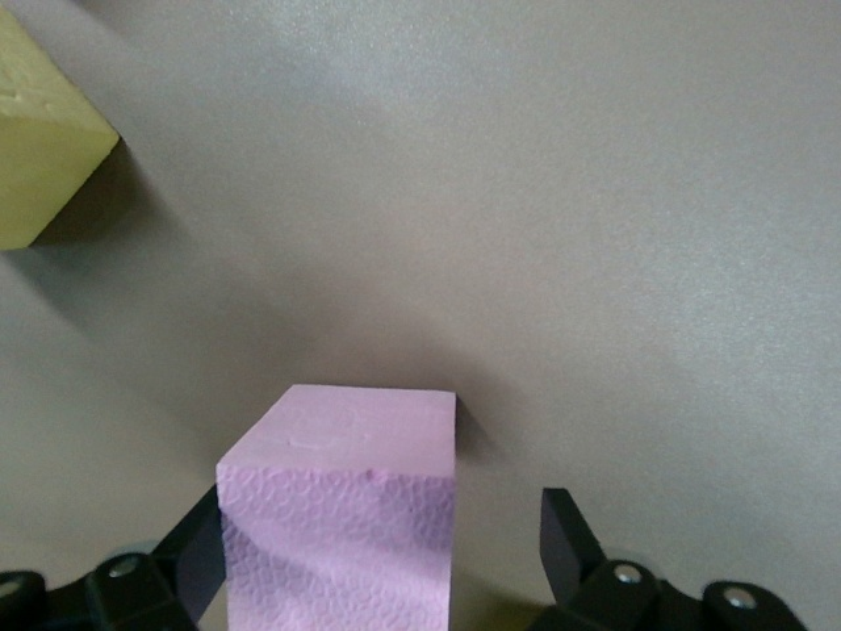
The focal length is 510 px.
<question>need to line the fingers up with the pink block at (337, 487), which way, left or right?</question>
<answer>Left!</answer>
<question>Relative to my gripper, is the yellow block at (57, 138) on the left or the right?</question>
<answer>Confirmed: left.</answer>
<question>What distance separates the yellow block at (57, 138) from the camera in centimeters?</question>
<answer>Looks like 15.3 centimetres.</answer>
